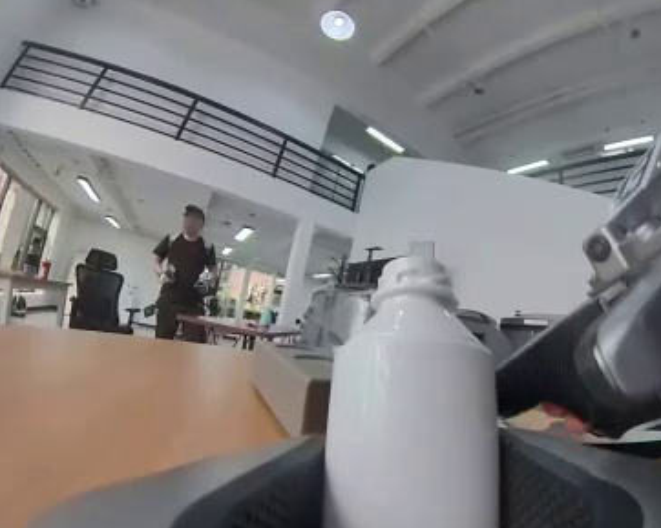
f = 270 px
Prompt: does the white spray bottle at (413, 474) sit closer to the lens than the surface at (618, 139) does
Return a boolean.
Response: true

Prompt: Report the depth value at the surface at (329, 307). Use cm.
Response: 195.9 cm from the camera.

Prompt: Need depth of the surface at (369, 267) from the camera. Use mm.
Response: Close to 4534 mm.

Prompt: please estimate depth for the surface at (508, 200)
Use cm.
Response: About 314.6 cm.

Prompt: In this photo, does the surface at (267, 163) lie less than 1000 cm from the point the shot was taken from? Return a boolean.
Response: true

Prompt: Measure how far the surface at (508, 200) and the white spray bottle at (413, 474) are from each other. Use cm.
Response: Around 392.4 cm.

